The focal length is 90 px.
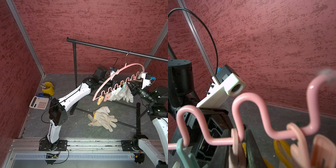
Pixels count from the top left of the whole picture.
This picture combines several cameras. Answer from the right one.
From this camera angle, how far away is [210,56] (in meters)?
0.840

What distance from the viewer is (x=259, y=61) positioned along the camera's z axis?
601 millimetres

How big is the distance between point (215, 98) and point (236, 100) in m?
0.097

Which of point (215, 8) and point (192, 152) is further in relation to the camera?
point (215, 8)

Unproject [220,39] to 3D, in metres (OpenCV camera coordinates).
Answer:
(-0.239, -0.311, 0.665)

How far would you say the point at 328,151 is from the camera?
0.089 meters

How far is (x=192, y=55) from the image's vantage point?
76.5 cm

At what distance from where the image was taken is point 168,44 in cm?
27.3

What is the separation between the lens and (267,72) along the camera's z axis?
0.609 meters

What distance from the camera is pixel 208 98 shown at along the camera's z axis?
15.1cm

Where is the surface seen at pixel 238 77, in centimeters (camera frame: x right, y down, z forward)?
(-2.5, -1.1, 16.3)

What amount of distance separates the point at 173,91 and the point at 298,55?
0.503 m

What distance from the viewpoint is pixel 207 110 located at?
0.149 m

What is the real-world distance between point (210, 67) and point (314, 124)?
0.952m

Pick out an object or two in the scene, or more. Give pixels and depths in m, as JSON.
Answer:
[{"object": "pink clothespin", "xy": [236, 139], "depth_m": 0.077}]

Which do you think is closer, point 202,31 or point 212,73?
point 202,31

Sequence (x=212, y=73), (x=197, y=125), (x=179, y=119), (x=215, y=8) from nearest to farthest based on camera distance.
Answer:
(x=179, y=119), (x=197, y=125), (x=215, y=8), (x=212, y=73)
